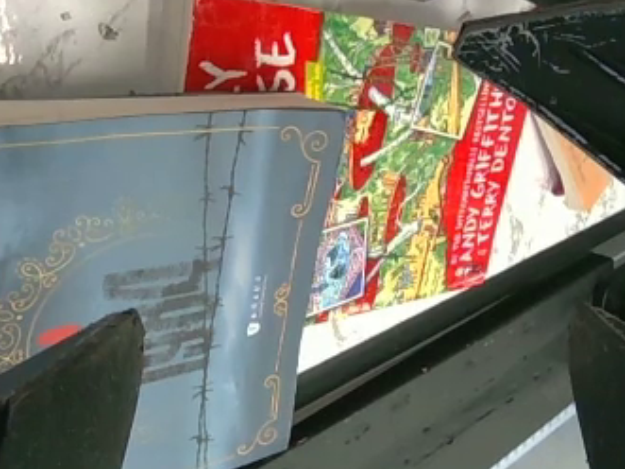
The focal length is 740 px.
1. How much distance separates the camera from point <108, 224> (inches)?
8
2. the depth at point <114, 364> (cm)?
13
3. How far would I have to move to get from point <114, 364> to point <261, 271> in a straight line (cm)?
12
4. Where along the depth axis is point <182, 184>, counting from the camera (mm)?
223
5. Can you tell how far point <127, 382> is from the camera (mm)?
142
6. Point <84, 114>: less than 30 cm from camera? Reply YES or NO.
YES
